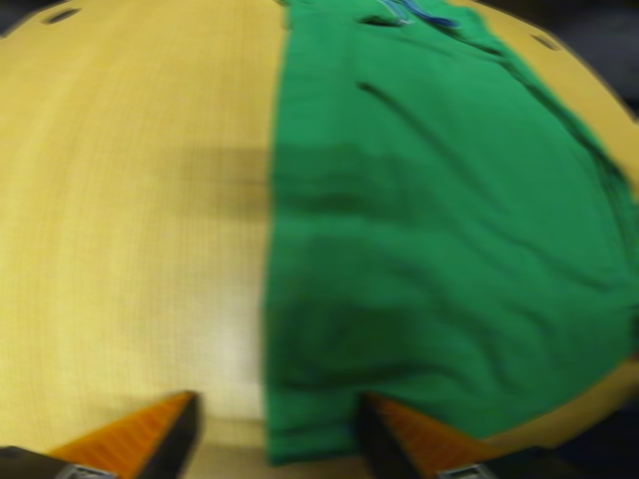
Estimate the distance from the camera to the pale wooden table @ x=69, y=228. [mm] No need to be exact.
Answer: Approximately 116 mm.
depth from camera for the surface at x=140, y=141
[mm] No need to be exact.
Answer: Roughly 136 mm from the viewpoint.
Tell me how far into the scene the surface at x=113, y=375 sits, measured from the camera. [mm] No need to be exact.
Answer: 103 mm or so.
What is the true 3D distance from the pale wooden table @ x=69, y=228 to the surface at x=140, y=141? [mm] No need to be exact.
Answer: Close to 66 mm.
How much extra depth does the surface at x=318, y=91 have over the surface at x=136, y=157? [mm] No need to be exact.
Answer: About 33 mm further away.
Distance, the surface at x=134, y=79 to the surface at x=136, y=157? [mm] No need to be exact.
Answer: Best guess: 80 mm.
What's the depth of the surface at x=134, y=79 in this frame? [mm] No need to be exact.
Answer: It's 148 mm away.
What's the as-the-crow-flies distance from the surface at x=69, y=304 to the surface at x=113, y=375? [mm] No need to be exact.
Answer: The distance is about 46 mm.
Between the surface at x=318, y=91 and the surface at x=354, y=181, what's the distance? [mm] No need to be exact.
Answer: ~74 mm
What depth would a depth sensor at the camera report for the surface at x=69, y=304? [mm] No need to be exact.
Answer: The camera is 107 mm from the surface at x=69, y=304.
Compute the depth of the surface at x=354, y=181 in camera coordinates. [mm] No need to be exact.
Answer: 149 mm from the camera.
